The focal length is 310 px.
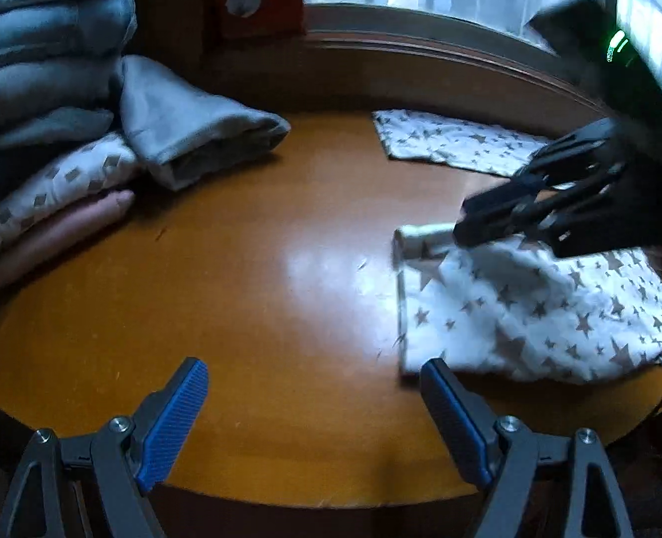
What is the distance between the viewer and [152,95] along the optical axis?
9.13 inches

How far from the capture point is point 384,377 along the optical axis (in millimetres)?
164

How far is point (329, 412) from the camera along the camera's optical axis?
0.496 feet

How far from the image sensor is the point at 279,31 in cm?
30.5

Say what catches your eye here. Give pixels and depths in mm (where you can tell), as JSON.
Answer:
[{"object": "star-print garment", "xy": [522, 313]}, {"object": "orange table", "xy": [244, 283], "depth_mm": 200}]

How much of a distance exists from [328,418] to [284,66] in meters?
0.375

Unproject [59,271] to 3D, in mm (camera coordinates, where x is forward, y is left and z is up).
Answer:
(200, 249, -1)

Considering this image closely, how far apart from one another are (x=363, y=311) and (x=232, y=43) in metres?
0.359

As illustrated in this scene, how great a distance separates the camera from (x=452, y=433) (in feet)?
0.279

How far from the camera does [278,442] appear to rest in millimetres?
139

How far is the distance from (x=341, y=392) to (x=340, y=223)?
0.129m

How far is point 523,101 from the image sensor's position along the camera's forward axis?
0.319 meters

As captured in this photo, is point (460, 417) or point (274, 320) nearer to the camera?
point (460, 417)

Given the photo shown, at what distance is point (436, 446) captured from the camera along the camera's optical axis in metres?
0.137

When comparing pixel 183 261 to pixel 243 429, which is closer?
pixel 243 429

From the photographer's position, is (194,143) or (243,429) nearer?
(243,429)

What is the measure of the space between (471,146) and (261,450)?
1.202ft

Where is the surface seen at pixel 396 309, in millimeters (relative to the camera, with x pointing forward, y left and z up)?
(190, -42, -25)
